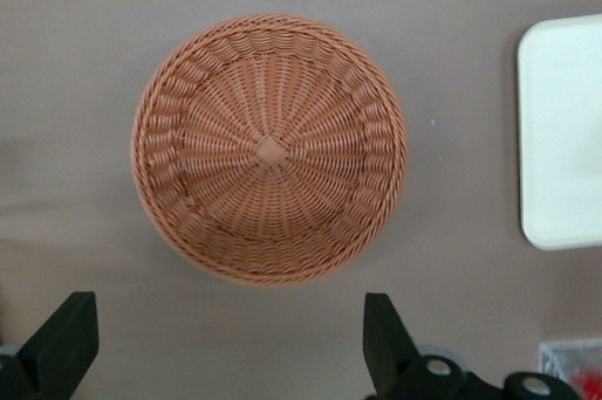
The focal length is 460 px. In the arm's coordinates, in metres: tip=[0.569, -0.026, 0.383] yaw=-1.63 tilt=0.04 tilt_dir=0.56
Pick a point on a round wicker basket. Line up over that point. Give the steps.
Round wicker basket: at (268, 136)
Spot straight below the gripper: (263, 158)
Error right in the image ~ 0.007 m
Error up in the image ~ 0.025 m
Image right, in the arm's axes = (cos(yaw), sin(yaw)) = (cos(-1.63), sin(-1.63)) = (-0.059, -0.998)
Image up, in the arm's axes = (-sin(yaw), cos(yaw)) = (0.998, -0.059)
Move = error right * image right + error up * image up = 0.007 * (-0.059, -0.998) + 0.025 * (0.998, -0.059) = (0.025, -0.008) m
New position = tip + move = (0.569, -0.026) + (0.025, -0.008) = (0.594, -0.034) m
Length of the move = sqrt(0.025**2 + (-0.008)**2) = 0.026 m
Lined up already (within 0.02 m)? 0.026 >= 0.02, so no
